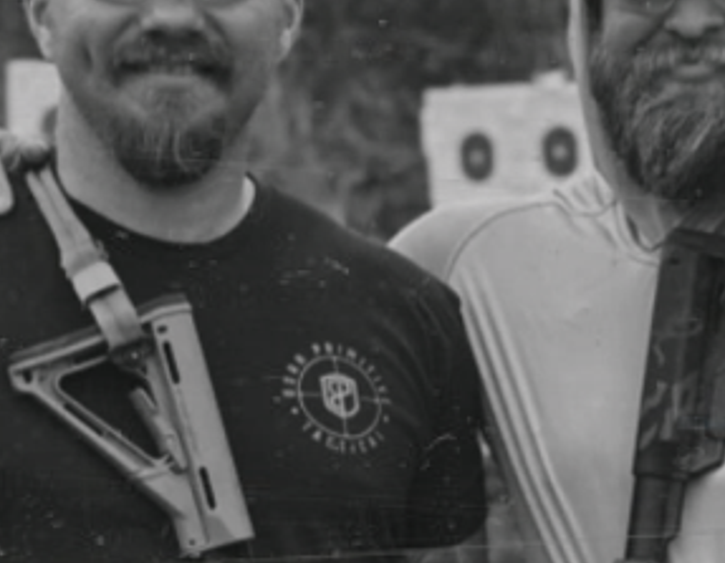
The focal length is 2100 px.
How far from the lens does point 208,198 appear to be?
9.23ft

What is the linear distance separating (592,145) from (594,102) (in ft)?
0.27

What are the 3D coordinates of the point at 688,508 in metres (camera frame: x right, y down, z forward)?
(0.46, 0.32, 2.93)

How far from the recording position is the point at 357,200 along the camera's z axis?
4.07 meters

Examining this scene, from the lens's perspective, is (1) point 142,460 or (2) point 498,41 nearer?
(1) point 142,460

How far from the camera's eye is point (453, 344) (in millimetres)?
2929

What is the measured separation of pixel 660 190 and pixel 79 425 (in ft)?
3.08

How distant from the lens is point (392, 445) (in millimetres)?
2790

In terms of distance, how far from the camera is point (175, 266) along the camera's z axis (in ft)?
9.14

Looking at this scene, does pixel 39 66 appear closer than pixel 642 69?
No

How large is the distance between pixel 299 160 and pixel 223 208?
1.14 m

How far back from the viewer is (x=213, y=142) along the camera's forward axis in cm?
275

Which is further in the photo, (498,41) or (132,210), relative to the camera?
(498,41)

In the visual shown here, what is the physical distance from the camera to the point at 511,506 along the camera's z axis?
3.07m

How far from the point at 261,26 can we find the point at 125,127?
23cm

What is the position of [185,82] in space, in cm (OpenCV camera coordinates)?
(-23, -26, 274)

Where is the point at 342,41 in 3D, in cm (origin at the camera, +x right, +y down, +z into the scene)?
(-4, -46, 410)

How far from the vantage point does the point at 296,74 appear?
4.02 metres

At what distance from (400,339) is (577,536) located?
1.37 ft

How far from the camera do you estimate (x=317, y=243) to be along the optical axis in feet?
9.43

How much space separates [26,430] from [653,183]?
990 millimetres
